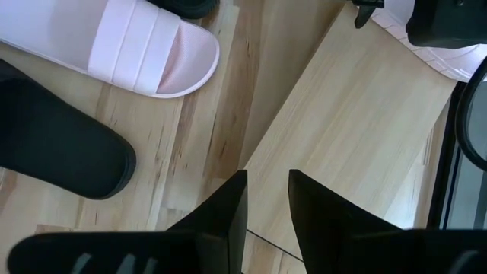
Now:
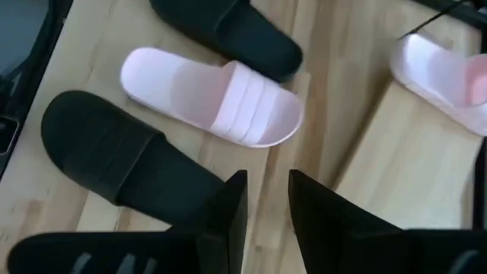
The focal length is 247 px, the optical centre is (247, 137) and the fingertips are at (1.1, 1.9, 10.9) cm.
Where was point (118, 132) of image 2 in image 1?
out of view
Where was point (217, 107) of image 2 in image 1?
[90, 45]
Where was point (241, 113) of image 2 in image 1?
[126, 53]
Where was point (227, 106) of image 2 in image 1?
[103, 43]
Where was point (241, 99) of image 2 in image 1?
[123, 35]
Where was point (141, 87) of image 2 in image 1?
[12, 22]
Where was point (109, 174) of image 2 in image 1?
out of view
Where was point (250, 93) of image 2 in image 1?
[136, 28]
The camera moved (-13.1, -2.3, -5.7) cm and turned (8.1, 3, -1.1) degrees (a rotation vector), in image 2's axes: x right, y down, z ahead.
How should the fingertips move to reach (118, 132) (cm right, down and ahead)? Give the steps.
Match in image 1: out of view, so can't triangulate
Depth ≈ 27.2 cm
Right of the camera = (x - centre x) * depth / focal length = (118 - 247) * 27.2 / 247 = -14.2 cm
Down from the camera = (y - centre y) * depth / focal length = (132 - 137) * 27.2 / 247 = -0.6 cm
From the fingertips = (right, down, depth) - fingertips = (-14.2, -0.6, 27.2) - (1.1, 1.9, 10.9) = (-15.3, -2.5, 16.3) cm
Between the fingers? no
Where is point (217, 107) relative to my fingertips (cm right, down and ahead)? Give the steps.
Match in image 1: (90, 45)
Lens distortion: small
With the camera's turn undone = (90, 45) rotated by (-8.1, -3, 1.1) degrees = (80, 78)
Disparity in x = 80 - 217 = -137 px
Pixels from centre = 80 - 247 = -167 px
Depth = (focal length * move right - pixels from centre * move ahead) / disparity = (247 * (-13.1) - (-167) * (-5.7)) / (-137) = (-3235.7 - 951.9) / (-137) = -4187.6 / (-137) = 30.6 cm
Right of the camera = (x - centre x) * depth / focal length = (217 - 247) * 30.6 / 247 = -3.7 cm
Down from the camera = (y - centre y) * depth / focal length = (107 - 137) * 30.6 / 247 = -3.7 cm
From the fingertips = (right, down, depth) - fingertips = (-3.7, -3.7, 30.6) - (1.1, 1.9, 10.9) = (-4.8, -5.6, 19.7) cm
Between the fingers? no
